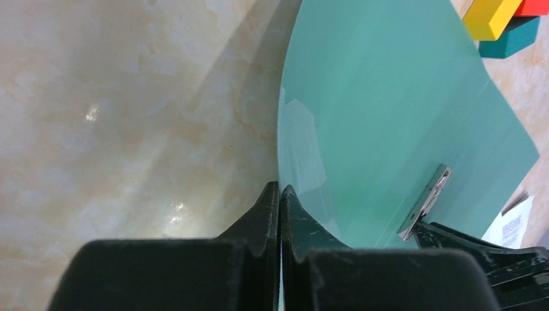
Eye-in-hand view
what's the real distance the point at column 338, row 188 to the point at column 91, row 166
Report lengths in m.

I get 0.187 metres.

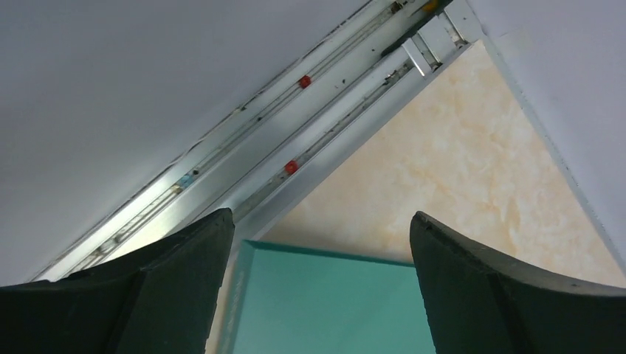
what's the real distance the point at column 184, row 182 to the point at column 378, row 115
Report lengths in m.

I get 0.143 metres.

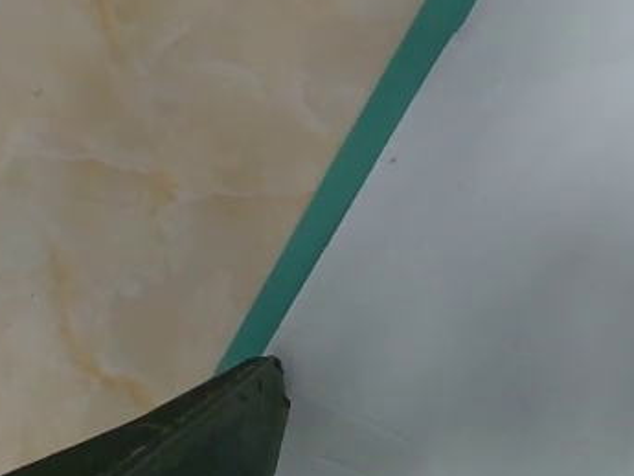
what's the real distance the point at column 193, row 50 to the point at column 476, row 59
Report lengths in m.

I get 0.053 metres.

